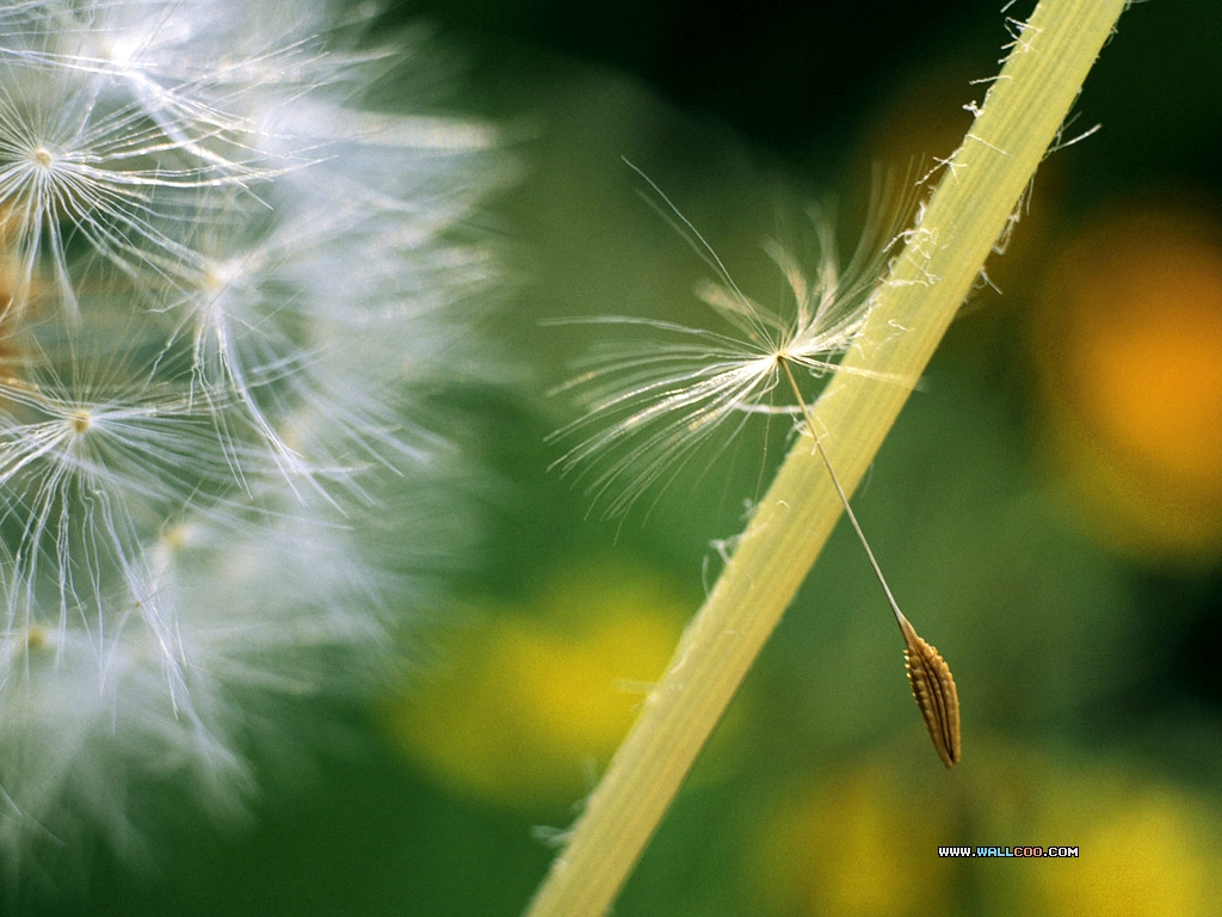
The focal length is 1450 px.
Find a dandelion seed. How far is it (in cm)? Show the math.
Pixel: (742, 391)
Endpoints: (649, 185), (957, 757)
Size in the image = √((957 − 649)² + (757 − 185)²) = 650 px
Physical size ≈ 1.7 cm
Depth = focal length × physical size / size in the image = 1450 × 1.7 / 650 = 3.8 cm
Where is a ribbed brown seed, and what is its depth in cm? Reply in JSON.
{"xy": [933, 694], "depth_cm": 3.2}
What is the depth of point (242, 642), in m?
0.05
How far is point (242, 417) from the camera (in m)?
0.04
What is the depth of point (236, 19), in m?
0.04
